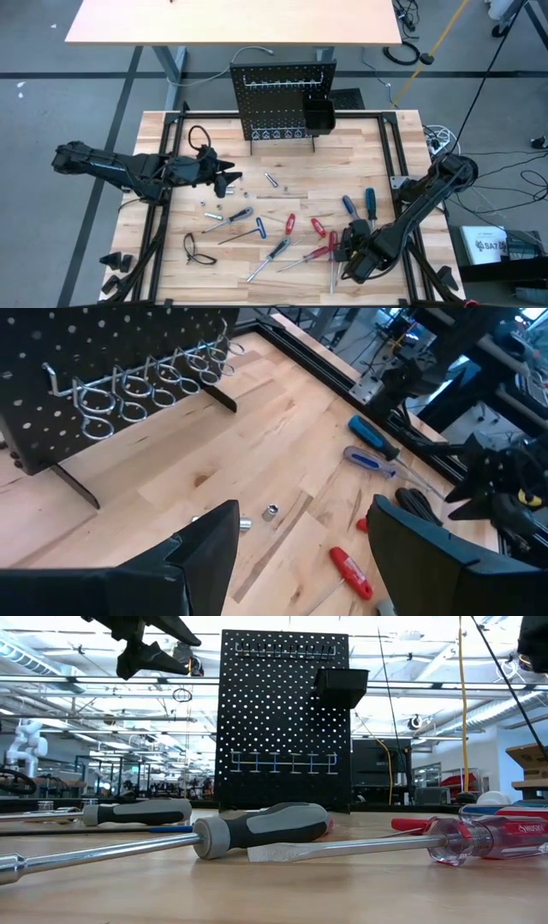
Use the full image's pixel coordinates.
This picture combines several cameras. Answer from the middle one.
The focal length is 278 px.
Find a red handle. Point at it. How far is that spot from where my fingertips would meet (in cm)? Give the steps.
Where the fingertips would meet: at (302, 513), depth ≈ 11.0 cm
Red handle: at (351, 573), depth ≈ 36.2 cm
Ahead = object depth - fingertip depth = 36.2 - 11.0 = 25.2 cm
Right of the fingertips ≈ 8.8 cm
Down from the fingertips ≈ 12.2 cm
Straight-line distance = √(ahead² + right² + down²) = √(25.2² + 8.8² + 12.2²) = 29.3 cm
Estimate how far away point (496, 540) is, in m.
0.57
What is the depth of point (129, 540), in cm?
29.0
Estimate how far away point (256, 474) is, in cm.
41.5
